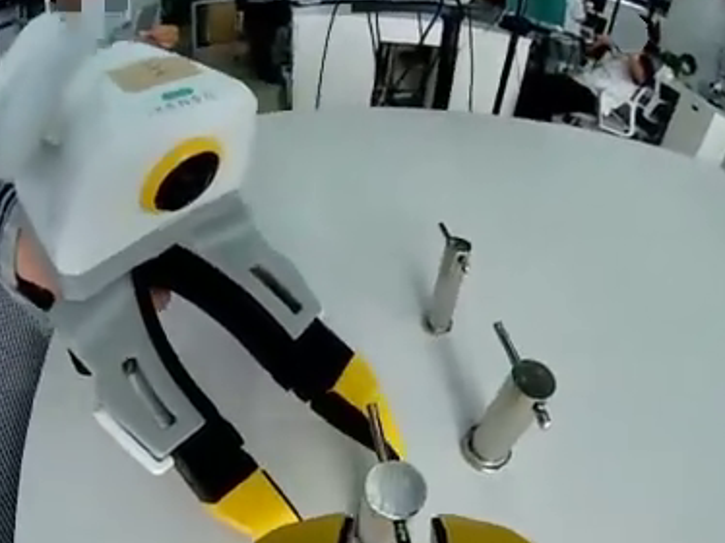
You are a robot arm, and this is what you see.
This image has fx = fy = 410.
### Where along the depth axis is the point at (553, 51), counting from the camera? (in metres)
2.024 metres

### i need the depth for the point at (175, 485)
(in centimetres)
16.2 centimetres

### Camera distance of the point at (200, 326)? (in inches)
9.4 inches

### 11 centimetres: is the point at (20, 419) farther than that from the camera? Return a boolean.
true

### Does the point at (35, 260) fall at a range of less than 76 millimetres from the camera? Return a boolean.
false

